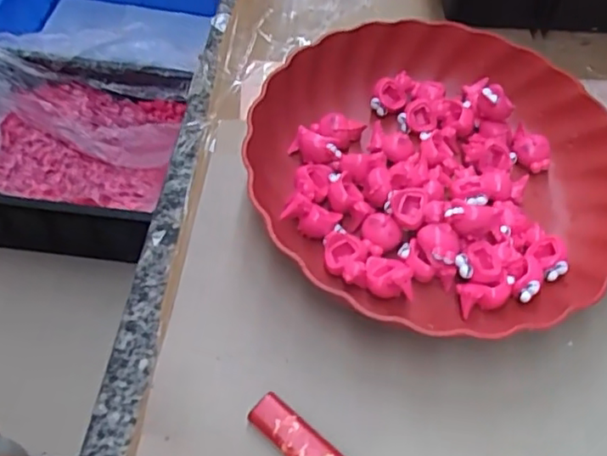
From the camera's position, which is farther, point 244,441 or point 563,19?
point 563,19

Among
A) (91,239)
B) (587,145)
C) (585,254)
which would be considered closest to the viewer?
(585,254)

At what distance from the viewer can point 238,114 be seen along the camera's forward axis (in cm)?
45.8

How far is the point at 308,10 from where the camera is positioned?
20.74 inches

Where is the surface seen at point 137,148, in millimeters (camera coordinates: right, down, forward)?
(-333, -163, 1278)

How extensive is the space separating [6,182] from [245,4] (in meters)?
0.879

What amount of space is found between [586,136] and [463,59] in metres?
0.112

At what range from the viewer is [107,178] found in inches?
50.38

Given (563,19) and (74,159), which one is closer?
(563,19)

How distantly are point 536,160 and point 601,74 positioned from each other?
0.148 meters

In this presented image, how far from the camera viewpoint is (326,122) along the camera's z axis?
0.420 metres

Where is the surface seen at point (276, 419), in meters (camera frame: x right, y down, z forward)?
(-0.013, 0.095, 0.318)

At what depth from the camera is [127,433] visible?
1.114 ft

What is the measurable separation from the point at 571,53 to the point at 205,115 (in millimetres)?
319

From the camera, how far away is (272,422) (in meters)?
0.318

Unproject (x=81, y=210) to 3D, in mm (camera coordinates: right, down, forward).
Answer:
(-386, -33, 1116)

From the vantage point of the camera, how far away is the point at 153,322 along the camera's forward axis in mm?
373

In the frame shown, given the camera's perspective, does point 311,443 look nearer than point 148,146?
Yes

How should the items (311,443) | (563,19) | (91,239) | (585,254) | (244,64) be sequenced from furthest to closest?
(91,239)
(563,19)
(244,64)
(585,254)
(311,443)

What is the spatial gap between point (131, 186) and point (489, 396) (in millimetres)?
1036

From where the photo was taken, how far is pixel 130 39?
1357 mm

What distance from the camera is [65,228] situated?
1.160 meters

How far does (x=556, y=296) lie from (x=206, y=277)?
21.5 cm
